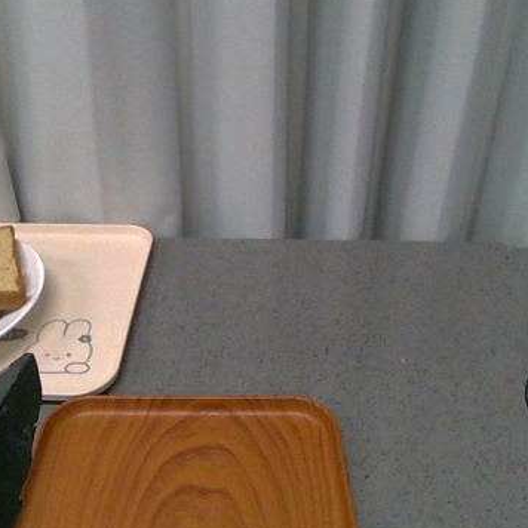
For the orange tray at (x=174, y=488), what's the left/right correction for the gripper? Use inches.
I'd say 1.6 in to the left.
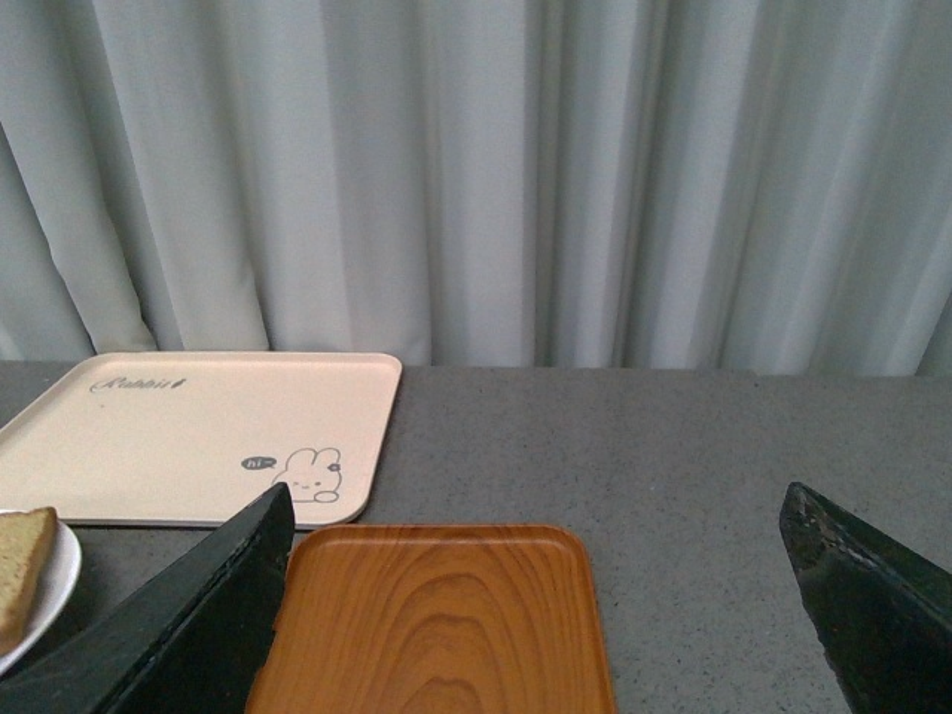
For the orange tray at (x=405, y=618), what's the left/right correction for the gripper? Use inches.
I'd say 2.2 in to the left.
